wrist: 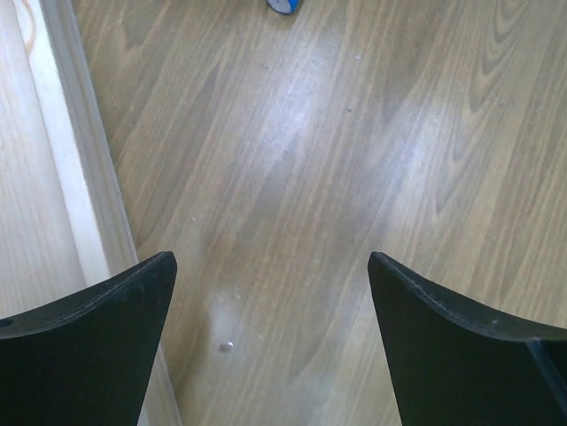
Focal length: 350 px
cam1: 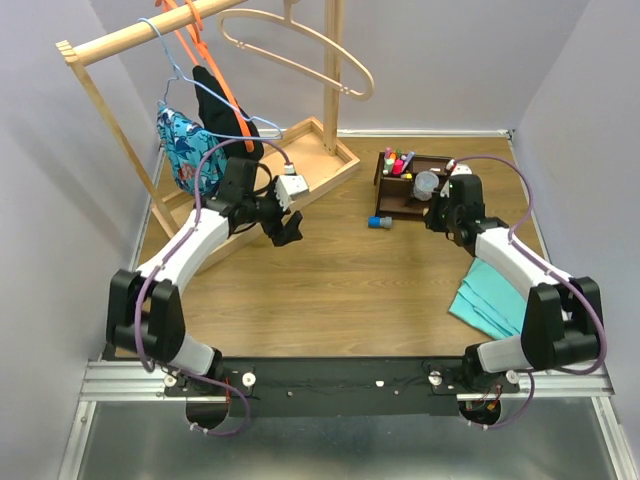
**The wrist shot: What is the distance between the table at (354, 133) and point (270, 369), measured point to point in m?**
0.199 metres

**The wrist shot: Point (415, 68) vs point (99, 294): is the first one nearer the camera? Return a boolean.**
False

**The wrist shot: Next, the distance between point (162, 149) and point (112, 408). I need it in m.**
0.211 metres

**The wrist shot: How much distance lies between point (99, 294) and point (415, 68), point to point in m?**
0.289 metres

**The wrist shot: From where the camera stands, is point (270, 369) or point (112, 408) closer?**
Point (112, 408)

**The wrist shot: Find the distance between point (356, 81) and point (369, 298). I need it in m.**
0.177 metres

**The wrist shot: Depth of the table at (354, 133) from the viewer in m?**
0.283 metres

